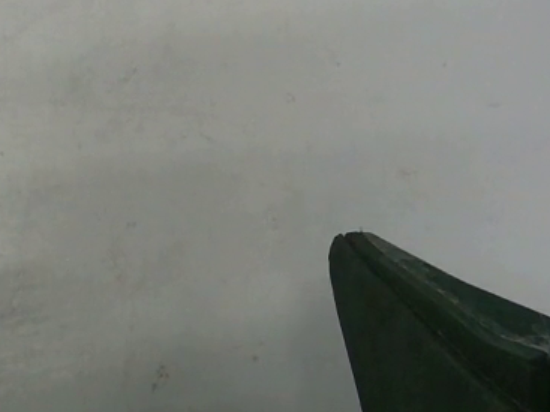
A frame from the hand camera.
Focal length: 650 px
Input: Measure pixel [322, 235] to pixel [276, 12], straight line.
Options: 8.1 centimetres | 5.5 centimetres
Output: 8.1 centimetres
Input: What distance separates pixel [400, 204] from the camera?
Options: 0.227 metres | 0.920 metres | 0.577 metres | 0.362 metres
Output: 0.227 metres
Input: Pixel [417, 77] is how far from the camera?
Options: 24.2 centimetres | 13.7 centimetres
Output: 24.2 centimetres
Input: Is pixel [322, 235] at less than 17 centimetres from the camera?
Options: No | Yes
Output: No
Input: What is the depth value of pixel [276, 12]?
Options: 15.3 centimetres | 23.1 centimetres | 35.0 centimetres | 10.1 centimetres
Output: 23.1 centimetres
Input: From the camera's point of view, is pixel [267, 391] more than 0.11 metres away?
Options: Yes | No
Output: Yes
